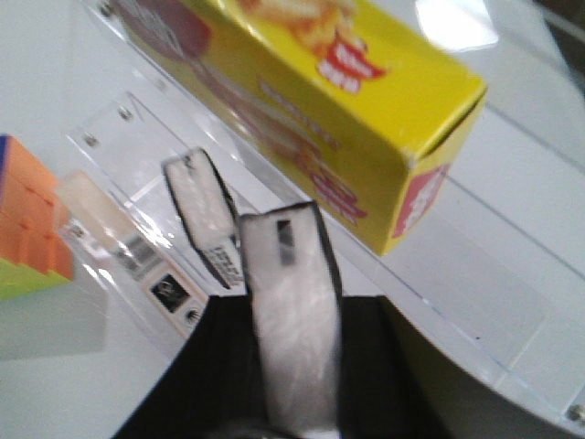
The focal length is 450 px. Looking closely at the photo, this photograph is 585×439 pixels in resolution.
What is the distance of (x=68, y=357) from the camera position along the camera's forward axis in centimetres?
34.2

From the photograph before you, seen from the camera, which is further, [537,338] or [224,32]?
[537,338]

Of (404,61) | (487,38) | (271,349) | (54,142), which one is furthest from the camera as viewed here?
(487,38)

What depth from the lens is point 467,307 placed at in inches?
13.65

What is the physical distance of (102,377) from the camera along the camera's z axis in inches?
13.20

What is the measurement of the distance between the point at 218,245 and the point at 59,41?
0.385m

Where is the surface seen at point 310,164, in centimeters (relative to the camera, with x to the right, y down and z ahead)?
(0.9, -1.9, 19.0)

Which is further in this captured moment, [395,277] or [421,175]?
[395,277]

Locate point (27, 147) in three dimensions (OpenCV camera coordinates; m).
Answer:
(-0.243, -0.057, 0.422)

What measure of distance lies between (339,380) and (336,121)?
0.087 metres

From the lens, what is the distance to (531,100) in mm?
427

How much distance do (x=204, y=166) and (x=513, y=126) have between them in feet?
1.027

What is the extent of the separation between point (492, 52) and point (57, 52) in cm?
44.5

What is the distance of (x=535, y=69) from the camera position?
0.441m

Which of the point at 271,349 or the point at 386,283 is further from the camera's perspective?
the point at 386,283

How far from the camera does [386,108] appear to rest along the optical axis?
13.8cm

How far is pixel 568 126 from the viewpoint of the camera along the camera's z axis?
0.413 meters

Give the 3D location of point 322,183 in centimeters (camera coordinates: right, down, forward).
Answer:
(1.4, -1.1, 19.5)

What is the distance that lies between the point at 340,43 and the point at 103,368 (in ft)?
0.982

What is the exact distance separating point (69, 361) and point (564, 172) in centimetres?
43.2

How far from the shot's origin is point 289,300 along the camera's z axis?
99 millimetres

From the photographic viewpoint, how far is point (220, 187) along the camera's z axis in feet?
0.750

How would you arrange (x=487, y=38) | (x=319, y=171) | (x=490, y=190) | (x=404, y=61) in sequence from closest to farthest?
(x=404, y=61) → (x=319, y=171) → (x=490, y=190) → (x=487, y=38)
